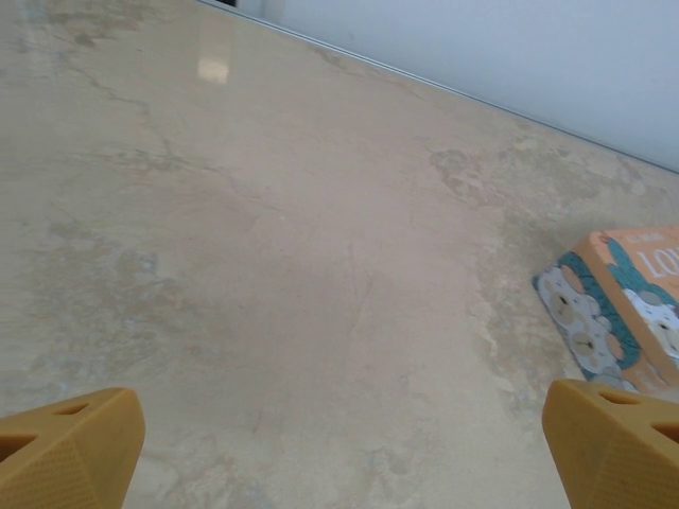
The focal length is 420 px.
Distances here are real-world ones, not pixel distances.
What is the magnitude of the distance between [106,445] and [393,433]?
223 mm

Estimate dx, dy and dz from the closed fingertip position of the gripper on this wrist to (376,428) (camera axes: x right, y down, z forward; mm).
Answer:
(24, 79, 178)

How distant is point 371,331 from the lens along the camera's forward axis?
1.018 ft

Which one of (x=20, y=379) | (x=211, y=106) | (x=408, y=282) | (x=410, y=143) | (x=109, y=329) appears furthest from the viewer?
(x=410, y=143)

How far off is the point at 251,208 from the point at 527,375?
26.1 centimetres

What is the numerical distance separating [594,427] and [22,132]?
15.29 inches

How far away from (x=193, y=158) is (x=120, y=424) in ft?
0.968

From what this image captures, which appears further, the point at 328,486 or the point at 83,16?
the point at 83,16

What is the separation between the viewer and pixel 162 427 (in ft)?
0.765

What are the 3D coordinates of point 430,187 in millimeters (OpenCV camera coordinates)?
(96, -69, 424)

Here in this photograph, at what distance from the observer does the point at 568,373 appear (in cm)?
34.7

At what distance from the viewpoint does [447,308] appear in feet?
1.131

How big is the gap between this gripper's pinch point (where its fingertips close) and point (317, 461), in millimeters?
181

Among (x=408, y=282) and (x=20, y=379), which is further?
(x=408, y=282)

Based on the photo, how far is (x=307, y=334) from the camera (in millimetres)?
293

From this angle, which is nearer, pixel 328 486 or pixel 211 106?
pixel 328 486

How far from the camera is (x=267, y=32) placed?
1.602 ft

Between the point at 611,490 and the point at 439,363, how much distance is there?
0.807 ft

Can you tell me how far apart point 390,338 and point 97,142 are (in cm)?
27.6

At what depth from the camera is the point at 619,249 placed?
340mm

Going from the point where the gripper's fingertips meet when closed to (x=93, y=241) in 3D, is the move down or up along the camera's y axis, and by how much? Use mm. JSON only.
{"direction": "up", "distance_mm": 44}

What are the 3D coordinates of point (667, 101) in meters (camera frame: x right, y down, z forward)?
(0.509, -0.235, 0.631)

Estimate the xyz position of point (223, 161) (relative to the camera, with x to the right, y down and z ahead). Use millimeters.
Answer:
(-97, -80, 356)

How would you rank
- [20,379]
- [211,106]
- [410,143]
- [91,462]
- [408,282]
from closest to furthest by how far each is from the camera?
[91,462] → [20,379] → [408,282] → [211,106] → [410,143]

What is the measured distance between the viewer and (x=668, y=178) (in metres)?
0.611

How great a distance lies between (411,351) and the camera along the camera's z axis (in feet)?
1.021

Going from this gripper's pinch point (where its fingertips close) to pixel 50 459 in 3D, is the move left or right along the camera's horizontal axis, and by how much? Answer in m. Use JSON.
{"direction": "left", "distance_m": 0.048}
